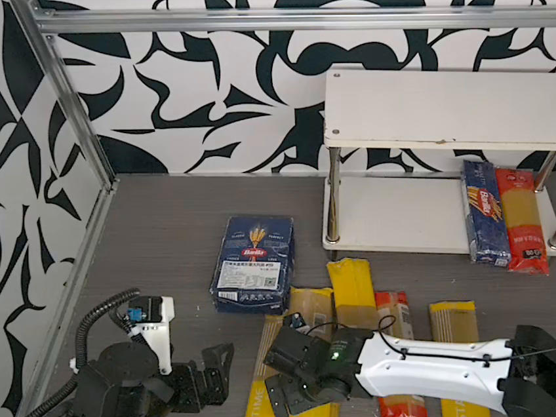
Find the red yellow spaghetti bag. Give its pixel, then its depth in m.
(524, 238), 0.984 m
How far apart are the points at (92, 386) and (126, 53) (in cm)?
78.7
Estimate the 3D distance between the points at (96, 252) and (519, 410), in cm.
97.0
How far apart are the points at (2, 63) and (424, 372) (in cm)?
88.6
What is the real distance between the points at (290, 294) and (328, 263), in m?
0.11
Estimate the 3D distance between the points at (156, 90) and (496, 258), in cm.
80.2
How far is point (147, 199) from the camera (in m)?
1.23
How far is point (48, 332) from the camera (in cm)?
102.1
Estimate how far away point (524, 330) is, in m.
0.51
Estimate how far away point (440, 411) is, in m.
0.85
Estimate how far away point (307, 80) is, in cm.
107.3
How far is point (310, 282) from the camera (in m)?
1.03
